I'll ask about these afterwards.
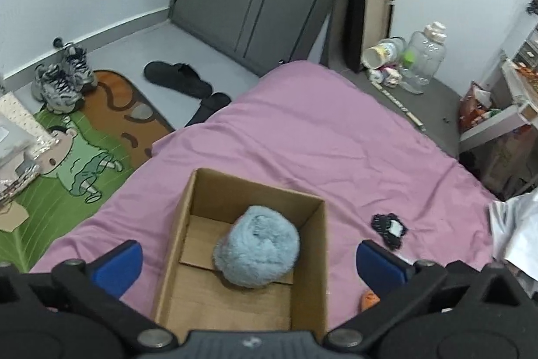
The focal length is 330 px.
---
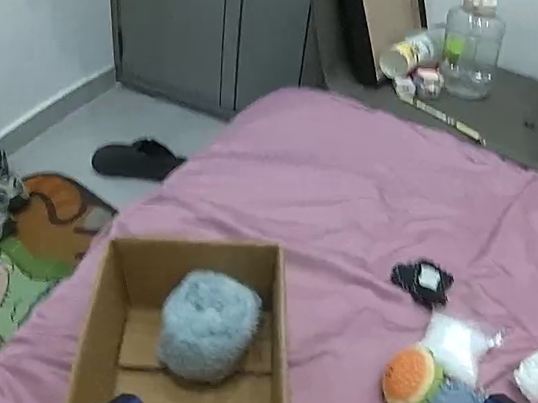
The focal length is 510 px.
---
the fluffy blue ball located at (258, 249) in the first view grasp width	0.079 m
